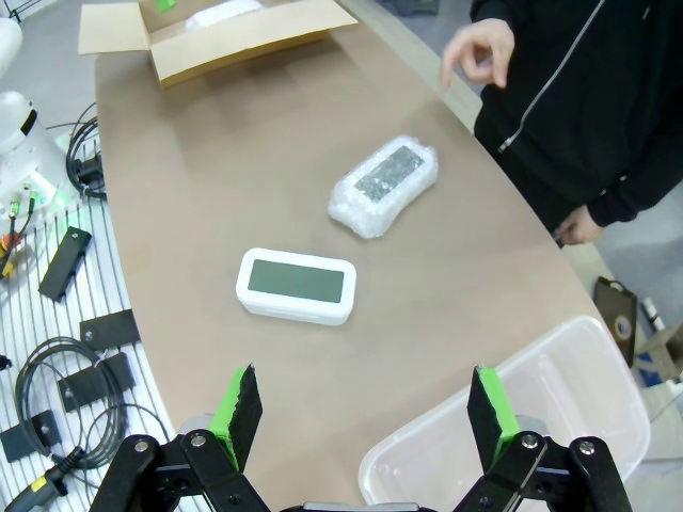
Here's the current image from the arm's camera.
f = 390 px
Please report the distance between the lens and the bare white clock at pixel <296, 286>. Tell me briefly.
Estimated at 44.0 centimeters.
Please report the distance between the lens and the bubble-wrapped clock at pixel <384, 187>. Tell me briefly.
Estimated at 50.0 centimeters.
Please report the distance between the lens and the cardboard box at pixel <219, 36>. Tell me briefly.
Estimated at 54.0 centimeters.
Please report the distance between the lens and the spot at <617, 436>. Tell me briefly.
Estimated at 38.2 centimeters.
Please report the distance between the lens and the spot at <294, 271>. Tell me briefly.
Estimated at 44.9 centimeters.
